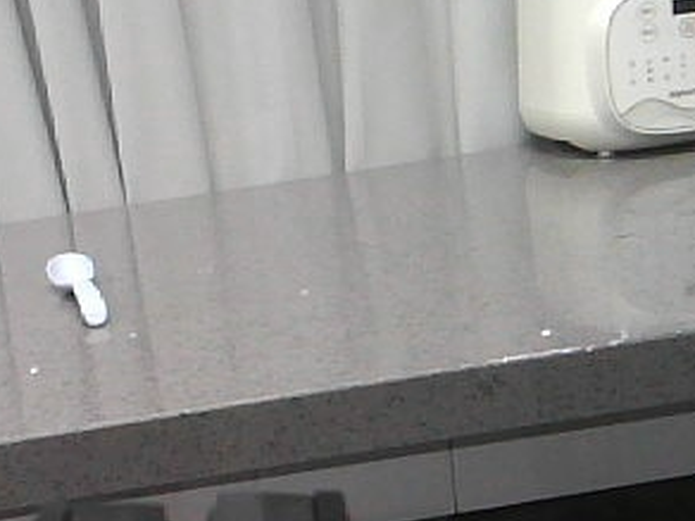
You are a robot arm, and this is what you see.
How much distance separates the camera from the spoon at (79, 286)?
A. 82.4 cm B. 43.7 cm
A.

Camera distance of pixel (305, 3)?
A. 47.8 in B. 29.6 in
A.

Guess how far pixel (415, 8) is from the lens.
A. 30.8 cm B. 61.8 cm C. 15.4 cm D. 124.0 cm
D.

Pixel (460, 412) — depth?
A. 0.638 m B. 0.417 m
A.

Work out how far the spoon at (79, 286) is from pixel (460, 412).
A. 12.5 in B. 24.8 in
A.

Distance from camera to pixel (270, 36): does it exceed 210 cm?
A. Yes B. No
B.

